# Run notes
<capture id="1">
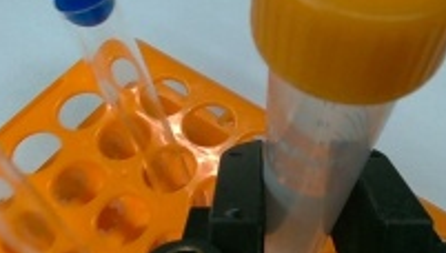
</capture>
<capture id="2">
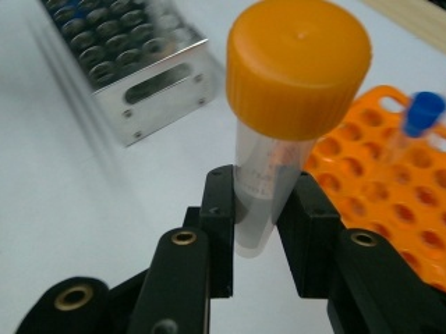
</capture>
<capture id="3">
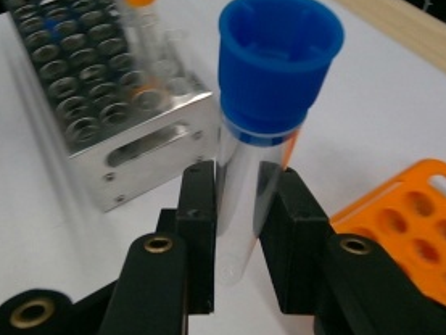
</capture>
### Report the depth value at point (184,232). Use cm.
7.5

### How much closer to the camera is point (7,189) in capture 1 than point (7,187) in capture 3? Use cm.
17.2

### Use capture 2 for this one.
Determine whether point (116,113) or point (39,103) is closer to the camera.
point (116,113)

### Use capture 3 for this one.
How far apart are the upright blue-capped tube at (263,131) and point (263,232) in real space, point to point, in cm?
4.7

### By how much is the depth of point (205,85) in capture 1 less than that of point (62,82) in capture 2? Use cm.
15.4

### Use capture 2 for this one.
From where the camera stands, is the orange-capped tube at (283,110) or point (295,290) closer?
orange-capped tube at (283,110)

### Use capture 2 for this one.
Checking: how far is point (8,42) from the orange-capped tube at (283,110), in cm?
46.1

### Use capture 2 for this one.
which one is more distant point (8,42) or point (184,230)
point (8,42)

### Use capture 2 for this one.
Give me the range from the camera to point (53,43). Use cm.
37.4

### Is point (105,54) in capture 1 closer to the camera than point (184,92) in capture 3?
Yes

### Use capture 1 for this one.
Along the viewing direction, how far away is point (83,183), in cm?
17.1

